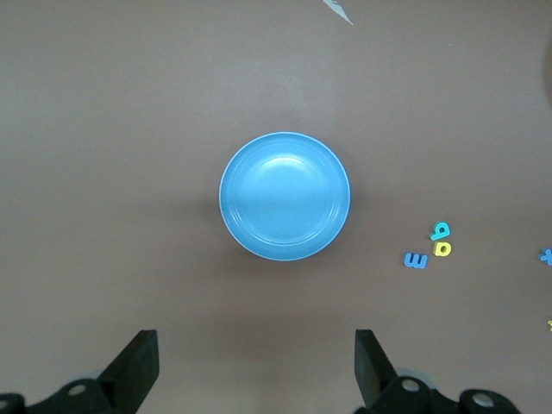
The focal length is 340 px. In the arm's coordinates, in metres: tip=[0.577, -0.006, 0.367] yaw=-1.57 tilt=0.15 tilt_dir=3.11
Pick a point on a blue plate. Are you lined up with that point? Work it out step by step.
Blue plate: at (285, 196)
Going straight down, the gripper lands at: (272, 194)
Offset right in the image ≈ 0.019 m
Offset up in the image ≈ -0.004 m
Image right, in the arm's axes = (cos(yaw), sin(yaw)) = (cos(-1.57), sin(-1.57)) = (0.001, -1.000)
Image up, in the arm's axes = (-sin(yaw), cos(yaw)) = (1.000, 0.001)
Move = offset right · image right + offset up · image up = 0.019 · (0.001, -1.000) + (-0.004) · (1.000, 0.001) = (-0.004, -0.019) m
Target = tip + move = (0.577, -0.006) + (-0.004, -0.019) = (0.573, -0.025) m
Distance to move = √((-0.004)² + (-0.019)²) = 0.019 m
Lined up (within 0.02 m)? 0.019 < 0.02, so yes
